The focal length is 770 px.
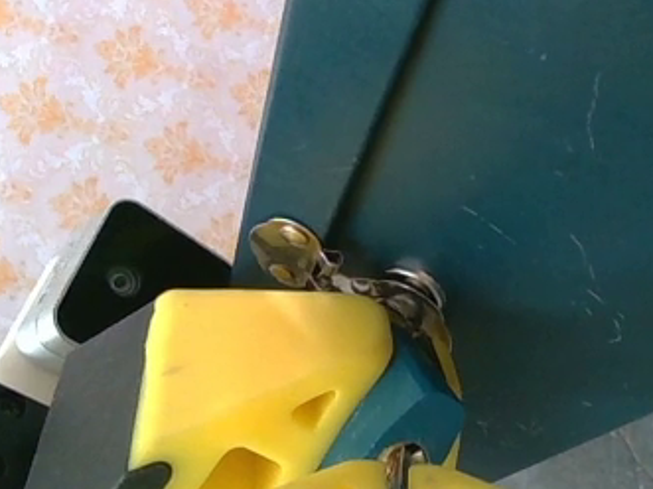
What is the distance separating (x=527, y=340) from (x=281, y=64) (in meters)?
0.056

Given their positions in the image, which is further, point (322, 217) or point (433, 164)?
point (322, 217)

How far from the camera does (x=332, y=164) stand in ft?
0.352

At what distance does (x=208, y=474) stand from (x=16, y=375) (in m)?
0.100

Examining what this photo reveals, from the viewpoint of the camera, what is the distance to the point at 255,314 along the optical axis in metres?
0.121

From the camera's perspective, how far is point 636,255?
0.296ft

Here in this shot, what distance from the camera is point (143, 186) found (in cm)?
71.1

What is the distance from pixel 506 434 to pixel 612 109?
85 millimetres

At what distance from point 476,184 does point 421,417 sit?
0.033 metres

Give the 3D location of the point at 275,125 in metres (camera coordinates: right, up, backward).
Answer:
(-0.007, 0.017, -0.107)

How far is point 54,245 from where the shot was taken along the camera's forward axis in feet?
2.253

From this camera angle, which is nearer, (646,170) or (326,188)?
(646,170)

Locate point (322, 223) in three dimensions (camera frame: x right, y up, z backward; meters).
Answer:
(0.000, 0.003, -0.121)

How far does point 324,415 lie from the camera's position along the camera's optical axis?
4.33 inches

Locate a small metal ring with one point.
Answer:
(287, 249)

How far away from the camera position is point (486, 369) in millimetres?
131

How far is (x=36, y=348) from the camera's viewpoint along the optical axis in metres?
0.187
